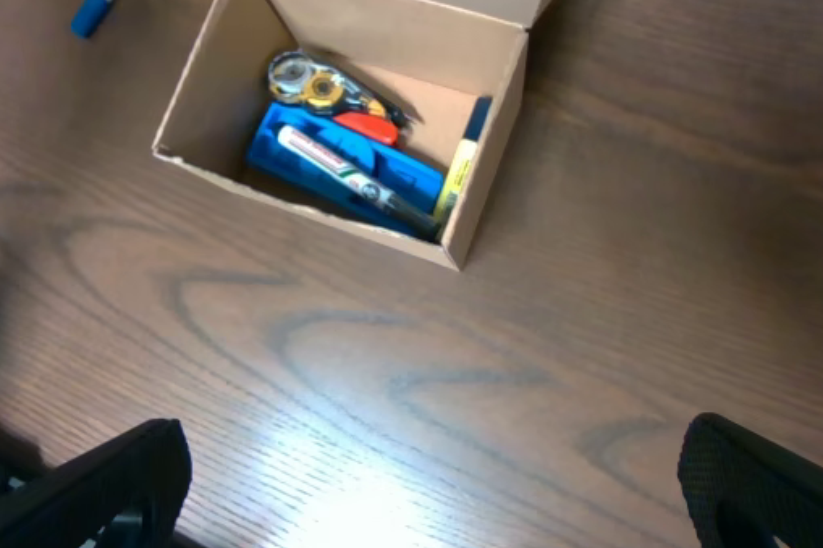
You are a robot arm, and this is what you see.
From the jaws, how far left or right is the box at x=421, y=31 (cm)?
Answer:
0.7 left
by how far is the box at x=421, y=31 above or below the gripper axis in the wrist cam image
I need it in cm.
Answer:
6.7 up
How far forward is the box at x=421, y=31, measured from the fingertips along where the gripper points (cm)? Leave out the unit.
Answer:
29.9
